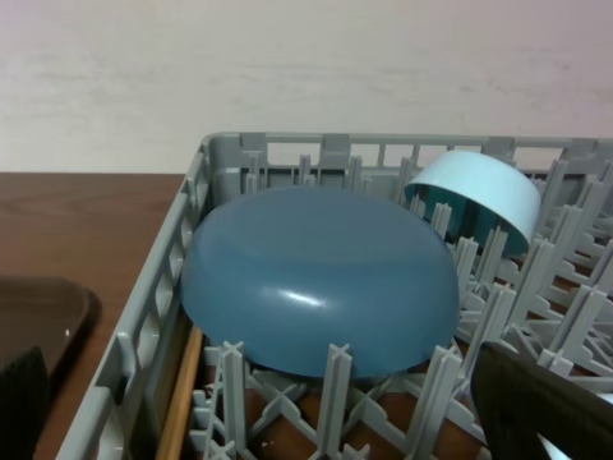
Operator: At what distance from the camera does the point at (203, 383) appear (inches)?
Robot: 11.1 inches
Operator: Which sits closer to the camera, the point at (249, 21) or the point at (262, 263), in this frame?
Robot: the point at (262, 263)
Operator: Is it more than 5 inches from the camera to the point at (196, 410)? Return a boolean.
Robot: true
